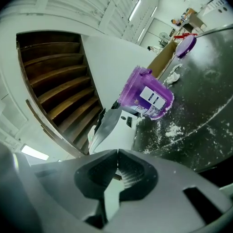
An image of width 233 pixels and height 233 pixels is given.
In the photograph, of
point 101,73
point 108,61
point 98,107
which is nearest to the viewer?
point 108,61

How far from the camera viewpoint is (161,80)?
1.182ft

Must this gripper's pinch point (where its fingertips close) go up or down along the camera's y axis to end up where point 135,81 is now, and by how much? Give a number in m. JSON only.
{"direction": "up", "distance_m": 0.149}

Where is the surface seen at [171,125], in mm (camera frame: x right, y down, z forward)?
(148, 26, 156)

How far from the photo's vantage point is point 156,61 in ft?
2.065

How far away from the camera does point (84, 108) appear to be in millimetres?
1392

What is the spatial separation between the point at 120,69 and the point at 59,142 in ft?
6.540

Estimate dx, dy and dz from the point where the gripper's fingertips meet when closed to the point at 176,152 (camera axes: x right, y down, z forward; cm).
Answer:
(12.6, 2.4, -0.6)

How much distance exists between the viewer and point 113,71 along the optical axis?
1260 millimetres

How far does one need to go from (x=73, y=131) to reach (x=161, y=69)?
178.1cm

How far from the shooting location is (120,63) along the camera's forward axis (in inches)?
44.57

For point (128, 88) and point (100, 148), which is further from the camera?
point (100, 148)

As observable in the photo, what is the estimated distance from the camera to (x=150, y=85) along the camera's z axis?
7.03 inches

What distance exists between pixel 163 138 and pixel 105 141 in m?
0.401

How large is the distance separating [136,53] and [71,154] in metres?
2.311

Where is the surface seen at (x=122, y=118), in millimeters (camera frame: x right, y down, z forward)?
(60, 19, 618)

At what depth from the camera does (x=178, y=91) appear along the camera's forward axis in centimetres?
17.6

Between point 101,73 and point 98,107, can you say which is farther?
point 98,107

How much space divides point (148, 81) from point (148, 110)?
0.095 meters

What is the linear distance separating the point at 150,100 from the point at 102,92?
64.21 inches

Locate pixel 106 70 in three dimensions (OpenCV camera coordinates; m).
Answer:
(-0.210, -0.967, 1.284)

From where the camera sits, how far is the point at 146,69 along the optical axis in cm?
17.8

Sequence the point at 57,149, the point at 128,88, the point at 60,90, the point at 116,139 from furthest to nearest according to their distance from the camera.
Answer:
1. the point at 57,149
2. the point at 60,90
3. the point at 116,139
4. the point at 128,88

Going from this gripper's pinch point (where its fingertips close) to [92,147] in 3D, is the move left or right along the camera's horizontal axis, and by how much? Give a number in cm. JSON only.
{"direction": "left", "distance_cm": 20.7}

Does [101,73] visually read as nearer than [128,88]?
No

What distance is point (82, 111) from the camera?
4.359ft

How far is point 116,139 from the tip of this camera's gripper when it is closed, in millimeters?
393
